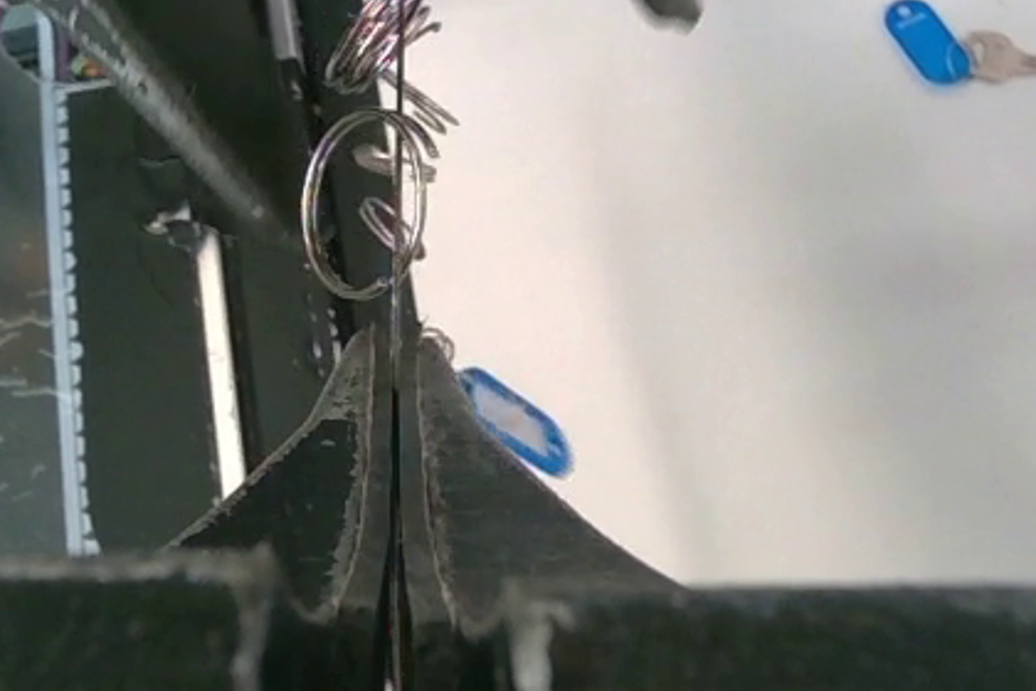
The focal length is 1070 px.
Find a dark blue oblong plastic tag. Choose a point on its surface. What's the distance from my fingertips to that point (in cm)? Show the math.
Where the fingertips would meet: pixel (394, 356), depth: about 14.9 cm
Dark blue oblong plastic tag: pixel (938, 55), depth: about 47.7 cm
Forward = object depth - fingertip depth = 47.7 - 14.9 = 32.8 cm
Right of the fingertips: about 24.2 cm
Down from the fingertips: about -9.8 cm
Distance = sqrt(forward^2 + right^2 + down^2) = sqrt(32.8^2 + 24.2^2 + (-9.8)^2) = 41.9 cm
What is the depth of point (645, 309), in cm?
46.2
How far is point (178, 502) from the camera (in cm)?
45.3
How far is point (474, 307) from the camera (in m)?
0.472
